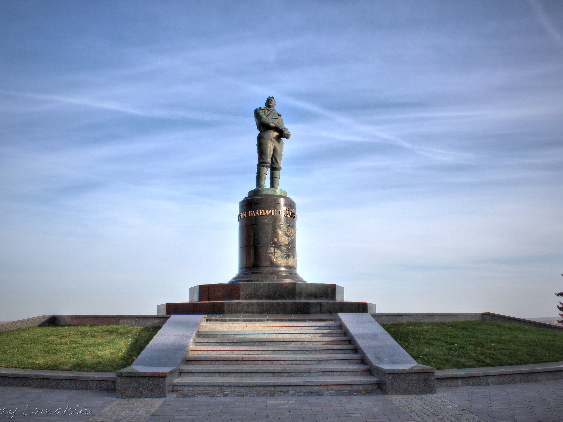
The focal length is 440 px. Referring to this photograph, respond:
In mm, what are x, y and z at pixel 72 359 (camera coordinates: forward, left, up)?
(8981, 4337, -3073)

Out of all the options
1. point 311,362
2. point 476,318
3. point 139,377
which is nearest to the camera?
point 139,377

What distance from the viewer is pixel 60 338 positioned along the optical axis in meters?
10.5

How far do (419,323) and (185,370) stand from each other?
6.56m

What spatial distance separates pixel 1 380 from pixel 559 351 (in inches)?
478

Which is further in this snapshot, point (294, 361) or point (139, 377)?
point (294, 361)

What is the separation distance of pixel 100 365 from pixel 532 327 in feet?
38.7

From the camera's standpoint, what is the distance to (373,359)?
8.47 m

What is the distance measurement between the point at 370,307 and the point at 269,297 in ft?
10.1

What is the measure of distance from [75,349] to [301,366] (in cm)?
503

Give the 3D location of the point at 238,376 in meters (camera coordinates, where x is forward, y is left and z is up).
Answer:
(8.22, 0.81, -3.13)

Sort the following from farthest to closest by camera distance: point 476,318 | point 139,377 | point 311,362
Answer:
point 476,318
point 311,362
point 139,377

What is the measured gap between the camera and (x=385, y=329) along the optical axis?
11.0m

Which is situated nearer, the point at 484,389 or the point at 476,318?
the point at 484,389

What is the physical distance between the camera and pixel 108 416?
620 centimetres

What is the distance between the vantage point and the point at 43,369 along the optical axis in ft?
28.1

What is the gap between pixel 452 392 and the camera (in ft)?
25.2

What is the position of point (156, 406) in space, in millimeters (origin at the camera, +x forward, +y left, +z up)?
(6748, 1949, -3045)

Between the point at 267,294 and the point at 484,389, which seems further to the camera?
the point at 267,294

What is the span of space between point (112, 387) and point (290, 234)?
346 inches

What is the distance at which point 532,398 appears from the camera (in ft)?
23.7

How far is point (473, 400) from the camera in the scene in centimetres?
710

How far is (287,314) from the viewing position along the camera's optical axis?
39.4 feet
